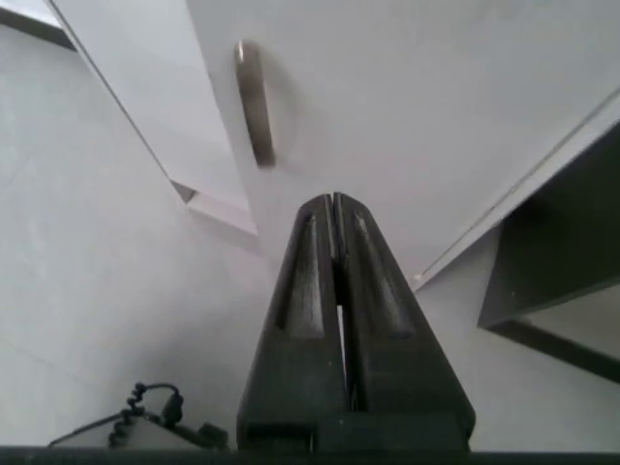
**Question:** Is it more than 50 cm from the camera to point <561, 129>? Return a boolean.
**Answer:** False

**Question:** Is it more than 20 cm from the camera to point <481, 206>? Return a boolean.
**Answer:** True

**Question:** Is it more than 50 cm from the camera to point <32, 176>? Return a boolean.
**Answer:** True

**Question:** Is it more than 40 cm from the camera to point <154, 100>? Return a boolean.
**Answer:** True

**Question:** Is it more than 50 cm from the camera to point <12, 20>? Return a boolean.
**Answer:** True

